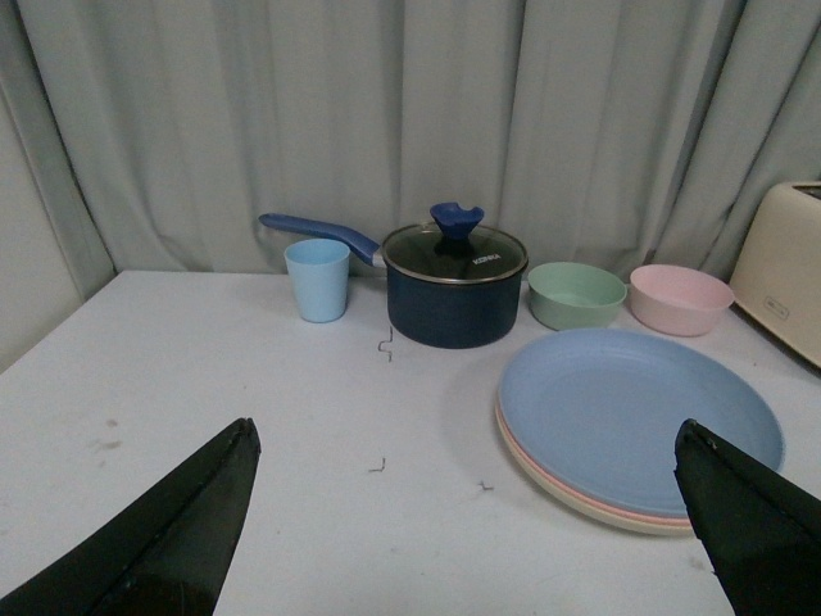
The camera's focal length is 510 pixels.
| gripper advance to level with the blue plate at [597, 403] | 302 mm |
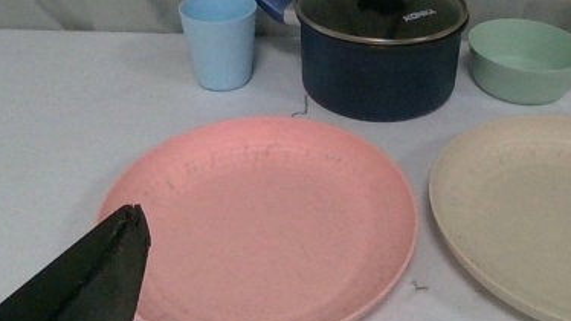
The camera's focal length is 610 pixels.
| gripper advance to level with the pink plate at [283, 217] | 270 mm |
